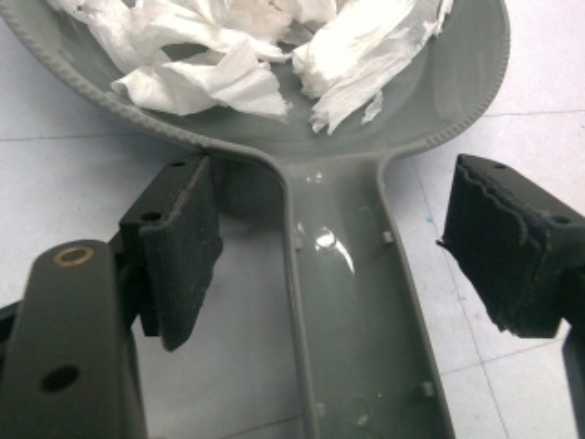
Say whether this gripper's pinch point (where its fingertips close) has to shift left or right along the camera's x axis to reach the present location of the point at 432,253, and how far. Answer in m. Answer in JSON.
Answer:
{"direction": "right", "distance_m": 0.038}

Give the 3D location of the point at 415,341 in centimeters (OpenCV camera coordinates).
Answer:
(2.5, 2.4, 7.8)

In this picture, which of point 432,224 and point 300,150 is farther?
point 432,224

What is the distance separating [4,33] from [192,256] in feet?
0.376

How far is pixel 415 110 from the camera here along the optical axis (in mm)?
128

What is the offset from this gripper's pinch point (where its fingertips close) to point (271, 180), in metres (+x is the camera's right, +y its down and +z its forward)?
(-0.016, -0.008, 0.020)

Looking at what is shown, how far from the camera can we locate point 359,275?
0.087 m

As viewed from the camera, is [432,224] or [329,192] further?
[432,224]

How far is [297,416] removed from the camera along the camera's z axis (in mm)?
107

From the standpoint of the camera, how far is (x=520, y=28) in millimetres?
189

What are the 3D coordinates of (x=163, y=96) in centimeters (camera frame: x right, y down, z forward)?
(-3.3, -3.2, 10.4)

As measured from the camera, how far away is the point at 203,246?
82 mm

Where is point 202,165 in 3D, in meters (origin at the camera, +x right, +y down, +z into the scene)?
(-0.020, -0.012, 0.088)

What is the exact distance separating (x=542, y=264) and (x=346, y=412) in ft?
0.144

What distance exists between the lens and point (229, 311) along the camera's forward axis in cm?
11.4

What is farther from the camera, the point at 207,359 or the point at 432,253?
the point at 432,253

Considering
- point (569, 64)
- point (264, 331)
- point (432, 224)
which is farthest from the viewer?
point (569, 64)

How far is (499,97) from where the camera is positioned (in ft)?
0.551

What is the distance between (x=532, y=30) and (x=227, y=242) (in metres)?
0.186

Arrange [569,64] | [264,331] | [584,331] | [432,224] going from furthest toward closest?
1. [569,64]
2. [432,224]
3. [264,331]
4. [584,331]

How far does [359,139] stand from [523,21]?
142 mm

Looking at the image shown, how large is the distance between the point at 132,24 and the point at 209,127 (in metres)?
0.033

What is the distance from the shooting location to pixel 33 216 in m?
0.113

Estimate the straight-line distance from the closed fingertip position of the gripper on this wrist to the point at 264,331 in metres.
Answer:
0.041

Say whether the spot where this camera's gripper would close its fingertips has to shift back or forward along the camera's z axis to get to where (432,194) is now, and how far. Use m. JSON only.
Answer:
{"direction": "forward", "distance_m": 0.035}

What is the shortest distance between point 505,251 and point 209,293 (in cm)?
7.7

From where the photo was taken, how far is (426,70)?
13.6 centimetres
